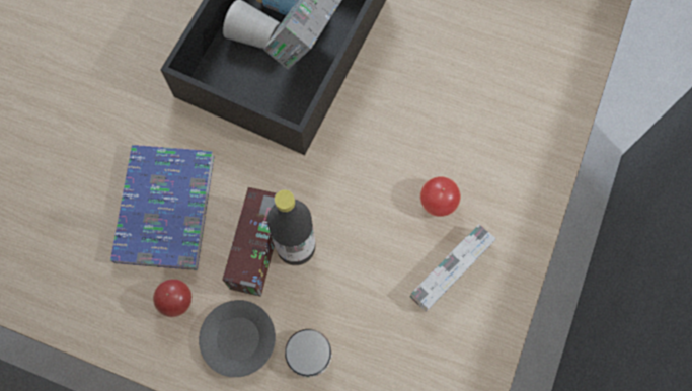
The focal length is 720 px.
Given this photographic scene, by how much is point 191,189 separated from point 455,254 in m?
0.518

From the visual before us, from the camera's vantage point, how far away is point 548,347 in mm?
2134

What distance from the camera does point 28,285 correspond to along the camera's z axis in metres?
1.364

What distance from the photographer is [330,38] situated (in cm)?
152.6

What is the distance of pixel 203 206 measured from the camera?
1386 millimetres

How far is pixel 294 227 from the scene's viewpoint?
117.6 centimetres

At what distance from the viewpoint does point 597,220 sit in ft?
7.400

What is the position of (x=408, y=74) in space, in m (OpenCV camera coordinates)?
(0.130, -0.251, 1.505)

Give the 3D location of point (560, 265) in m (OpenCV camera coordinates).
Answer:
(0.656, 0.215, 2.210)

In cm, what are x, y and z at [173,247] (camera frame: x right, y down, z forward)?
(-32.5, 9.8, 136.1)

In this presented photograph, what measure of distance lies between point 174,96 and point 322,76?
306 millimetres

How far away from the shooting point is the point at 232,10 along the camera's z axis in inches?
57.19

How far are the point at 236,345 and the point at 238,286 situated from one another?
0.118 m

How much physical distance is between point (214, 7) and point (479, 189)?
645mm

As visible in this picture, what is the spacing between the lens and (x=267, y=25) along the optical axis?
1.454 metres

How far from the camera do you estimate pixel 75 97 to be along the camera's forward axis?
58.43 inches
